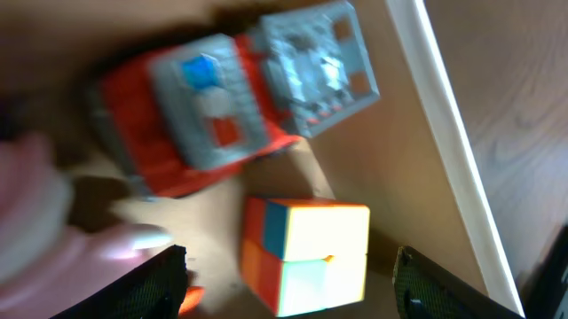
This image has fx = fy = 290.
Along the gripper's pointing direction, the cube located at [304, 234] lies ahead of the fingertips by 3 centimetres.
